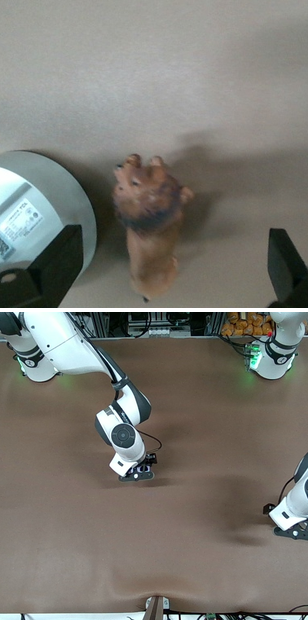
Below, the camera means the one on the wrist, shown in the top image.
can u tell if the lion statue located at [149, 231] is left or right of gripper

Left

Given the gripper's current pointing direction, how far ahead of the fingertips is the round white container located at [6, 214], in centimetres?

About 5.6cm

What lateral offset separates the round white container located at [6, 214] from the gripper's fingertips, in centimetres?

Left 12.3cm

